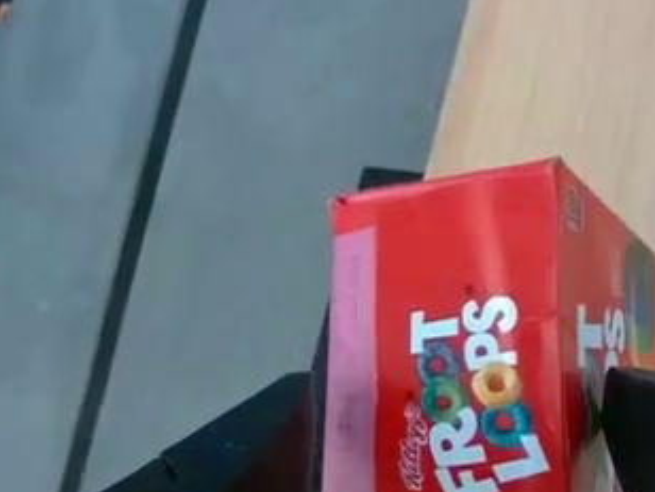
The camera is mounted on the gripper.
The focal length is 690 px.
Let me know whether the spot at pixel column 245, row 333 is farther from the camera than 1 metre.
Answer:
Yes
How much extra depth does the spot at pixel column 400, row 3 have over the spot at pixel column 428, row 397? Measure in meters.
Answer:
Approx. 1.45 metres
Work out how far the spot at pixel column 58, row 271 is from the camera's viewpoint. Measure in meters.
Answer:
Approx. 1.97 metres
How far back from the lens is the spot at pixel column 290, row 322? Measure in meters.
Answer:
Approx. 1.51 metres
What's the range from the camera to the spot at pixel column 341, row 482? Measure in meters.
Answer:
Approx. 0.11 metres
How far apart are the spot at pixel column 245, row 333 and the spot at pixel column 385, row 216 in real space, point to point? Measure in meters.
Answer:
Approx. 1.48 metres
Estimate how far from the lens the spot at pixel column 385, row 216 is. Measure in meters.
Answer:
Approx. 0.12 metres
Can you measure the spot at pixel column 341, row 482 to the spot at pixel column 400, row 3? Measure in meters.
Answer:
Approx. 1.56 metres
